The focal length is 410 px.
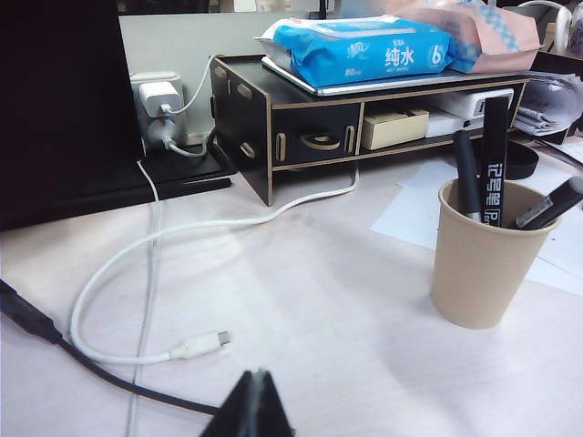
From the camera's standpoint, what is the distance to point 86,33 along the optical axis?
1.070ft

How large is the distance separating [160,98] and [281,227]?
228 mm

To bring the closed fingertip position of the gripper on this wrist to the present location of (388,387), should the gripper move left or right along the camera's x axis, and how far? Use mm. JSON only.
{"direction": "right", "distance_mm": 65}

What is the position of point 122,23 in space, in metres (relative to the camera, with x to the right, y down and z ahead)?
(-0.214, -0.238, 0.504)

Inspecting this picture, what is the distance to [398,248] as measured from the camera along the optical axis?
387 mm

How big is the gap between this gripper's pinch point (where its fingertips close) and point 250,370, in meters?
0.183

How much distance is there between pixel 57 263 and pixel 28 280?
26 millimetres

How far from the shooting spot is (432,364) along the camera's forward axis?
276 mm

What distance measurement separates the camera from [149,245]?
0.376 metres

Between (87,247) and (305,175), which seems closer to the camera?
(87,247)

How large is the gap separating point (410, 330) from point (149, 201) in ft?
0.974

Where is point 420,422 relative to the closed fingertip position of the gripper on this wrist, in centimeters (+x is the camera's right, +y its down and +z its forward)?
(7.9, 8.0, 14.5)

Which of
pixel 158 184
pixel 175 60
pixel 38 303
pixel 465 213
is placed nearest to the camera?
pixel 465 213

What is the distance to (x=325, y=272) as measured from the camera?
0.352 metres

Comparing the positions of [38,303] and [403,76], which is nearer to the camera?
[38,303]

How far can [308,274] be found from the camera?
350 millimetres

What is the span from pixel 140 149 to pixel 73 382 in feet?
0.791

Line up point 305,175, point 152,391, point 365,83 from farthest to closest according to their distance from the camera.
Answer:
point 305,175
point 365,83
point 152,391

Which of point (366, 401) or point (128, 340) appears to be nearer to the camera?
point (366, 401)

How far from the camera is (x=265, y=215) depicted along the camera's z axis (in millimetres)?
430

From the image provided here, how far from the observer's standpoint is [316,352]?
0.919 ft

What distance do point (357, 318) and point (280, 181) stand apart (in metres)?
0.229

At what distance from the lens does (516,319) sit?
313mm

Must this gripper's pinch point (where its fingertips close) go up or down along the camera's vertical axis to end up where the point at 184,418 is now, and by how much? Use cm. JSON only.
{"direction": "down", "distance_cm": 7.6}

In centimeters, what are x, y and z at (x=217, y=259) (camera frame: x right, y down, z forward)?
(-7.2, 3.5, 36.3)

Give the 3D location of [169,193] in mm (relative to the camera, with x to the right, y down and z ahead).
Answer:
(-142, -29, 455)

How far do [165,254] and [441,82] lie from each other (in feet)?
1.146
